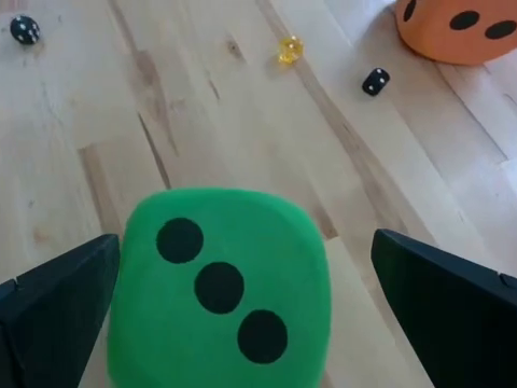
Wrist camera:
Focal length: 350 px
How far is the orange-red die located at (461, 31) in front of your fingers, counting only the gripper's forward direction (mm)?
The forward distance from the fingertips along the gripper's axis to the orange-red die located at (461, 31) is 174 mm.
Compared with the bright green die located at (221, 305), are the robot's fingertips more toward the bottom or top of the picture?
The robot's fingertips are closer to the top edge than the bright green die located at (221, 305).
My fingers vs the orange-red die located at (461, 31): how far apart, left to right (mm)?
The left/right gap between the gripper fingers and the orange-red die located at (461, 31) measures 159 mm to the right.
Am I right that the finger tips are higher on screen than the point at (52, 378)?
Yes.
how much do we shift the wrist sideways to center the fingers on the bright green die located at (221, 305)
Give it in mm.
Lining my fingers up with the bright green die located at (221, 305) takes a sideways move of 10 mm to the left.
